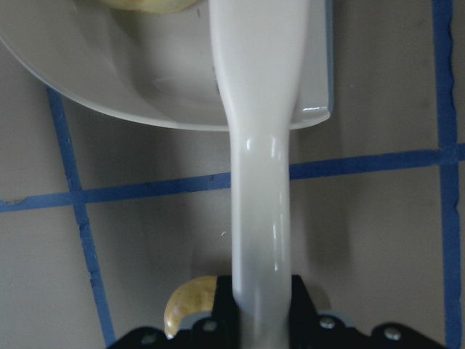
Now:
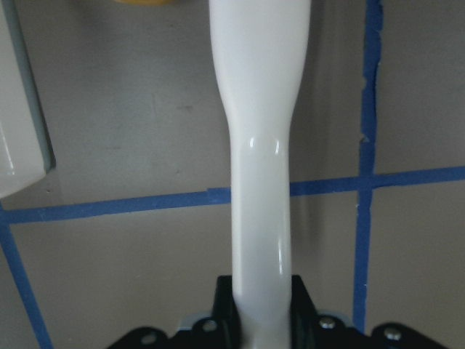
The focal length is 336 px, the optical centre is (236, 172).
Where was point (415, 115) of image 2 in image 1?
out of view
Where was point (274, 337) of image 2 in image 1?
moved
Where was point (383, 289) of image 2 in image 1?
out of view
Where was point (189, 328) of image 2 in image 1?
on the gripper
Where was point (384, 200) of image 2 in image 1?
out of view
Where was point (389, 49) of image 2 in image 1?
out of view
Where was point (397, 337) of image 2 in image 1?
on the gripper
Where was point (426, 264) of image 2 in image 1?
out of view
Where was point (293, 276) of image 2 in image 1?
on the gripper
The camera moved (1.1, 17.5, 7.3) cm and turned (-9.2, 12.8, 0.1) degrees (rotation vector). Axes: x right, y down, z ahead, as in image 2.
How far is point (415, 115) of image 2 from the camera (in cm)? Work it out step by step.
Same point in image 1: out of view, so can't triangulate
Depth ≈ 20.5 cm
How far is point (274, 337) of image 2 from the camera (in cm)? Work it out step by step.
Same point in image 1: it moved, so can't triangulate
Depth ≈ 12.7 cm
